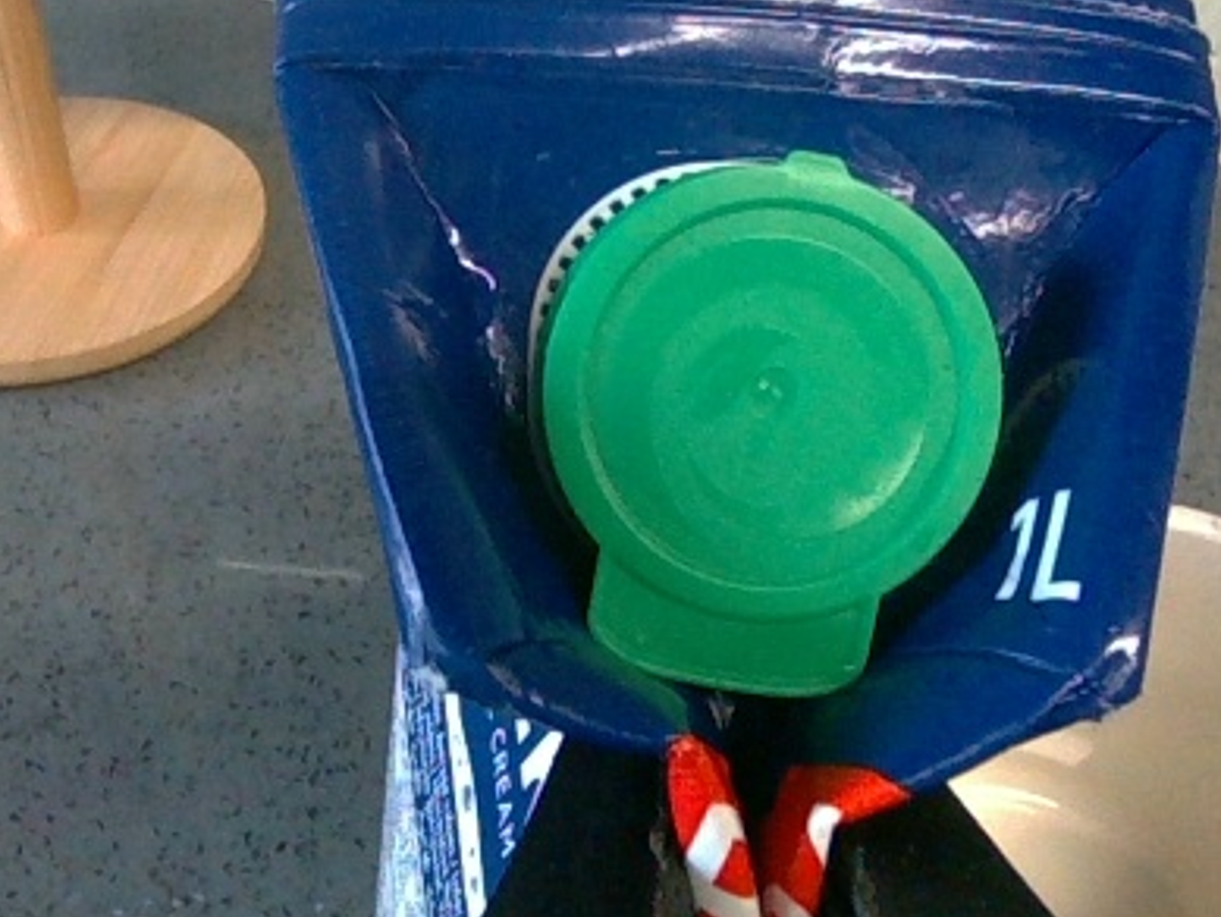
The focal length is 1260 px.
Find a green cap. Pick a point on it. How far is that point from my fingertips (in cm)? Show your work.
Where the fingertips would meet: at (684, 601), depth ≈ 10.2 cm
Green cap: at (773, 350), depth ≈ 7.8 cm
Forward = object depth - fingertip depth = 7.8 - 10.2 = -2.4 cm
Right of the fingertips ≈ 0.3 cm
Down from the fingertips ≈ -2.1 cm
Total distance = sqrt(forward^2 + right^2 + down^2) = sqrt((-2.4)^2 + 0.3^2 + (-2.1)^2) = 3.2 cm
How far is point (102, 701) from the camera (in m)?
0.260
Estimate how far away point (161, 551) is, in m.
0.291
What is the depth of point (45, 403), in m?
0.324
